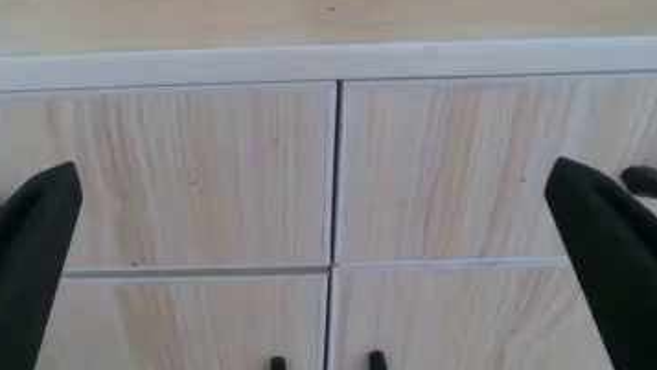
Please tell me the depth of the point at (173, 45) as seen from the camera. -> About 11.8 inches.
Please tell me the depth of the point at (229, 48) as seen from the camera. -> About 11.7 inches.
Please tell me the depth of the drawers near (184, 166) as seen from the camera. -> About 13.0 inches.
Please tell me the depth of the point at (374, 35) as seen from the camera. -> About 12.3 inches.
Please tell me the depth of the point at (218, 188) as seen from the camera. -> About 13.4 inches.
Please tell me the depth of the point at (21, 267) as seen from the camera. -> About 3.4 inches.
